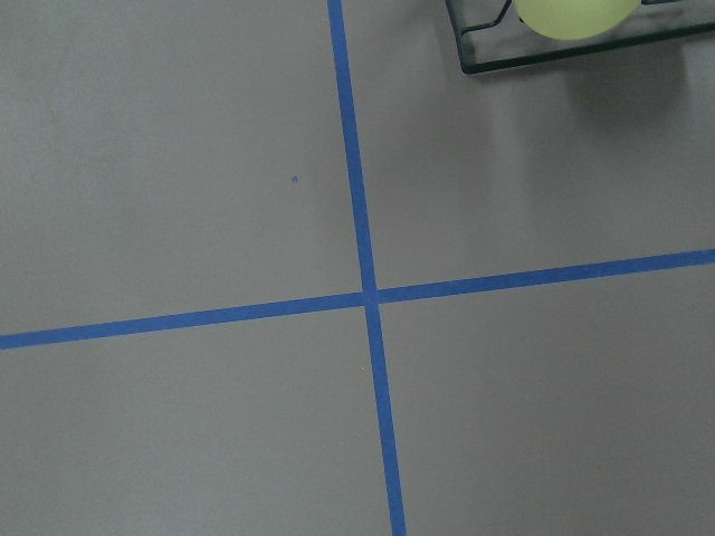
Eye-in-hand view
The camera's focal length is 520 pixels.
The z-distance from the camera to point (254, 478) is 0.37 meters.
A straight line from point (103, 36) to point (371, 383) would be 0.32 meters long.
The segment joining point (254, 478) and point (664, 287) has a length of 0.32 meters.
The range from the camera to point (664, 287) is 0.36 meters.
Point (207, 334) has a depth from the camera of 0.38 meters.
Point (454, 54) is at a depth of 0.37 meters.
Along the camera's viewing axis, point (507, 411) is 0.37 meters out.
